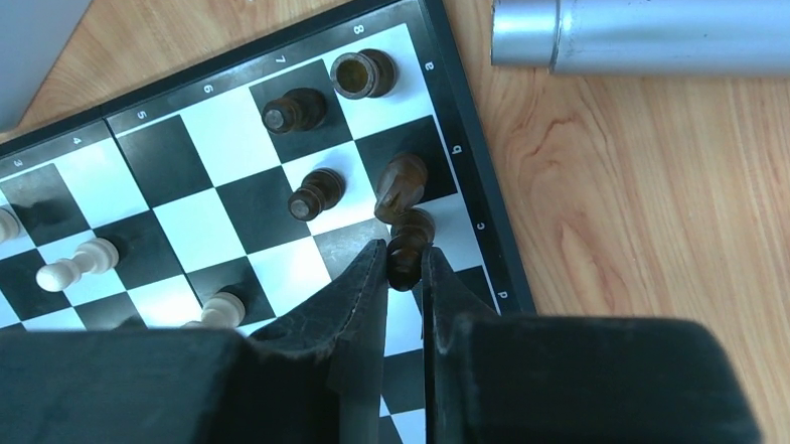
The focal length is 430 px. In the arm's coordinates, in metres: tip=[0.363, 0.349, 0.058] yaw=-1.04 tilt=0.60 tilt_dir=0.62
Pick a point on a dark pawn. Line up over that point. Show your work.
Dark pawn: pixel (318, 194)
Going straight down, the gripper lands at: (415, 215)
Gap right in the image ≈ -0.031 m
Gap up in the image ≈ 0.018 m
Image right, in the arm's axes = (cos(yaw), sin(yaw)) = (cos(-1.04), sin(-1.04)) = (0.506, -0.862)
Image up, in the arm's axes = (-sin(yaw), cos(yaw)) = (0.862, 0.506)
Move = gap right × image right + gap up × image up = -0.031 × (0.506, -0.862) + 0.018 × (0.862, 0.506) = (0.000, 0.036) m
New position = tip + move = (0.363, 0.349) + (0.000, 0.036) = (0.363, 0.385) m
Distance to move = √(0.000² + 0.036²) = 0.036 m
Already lined up (within 0.02 m)? 0.036 ≥ 0.02, so no
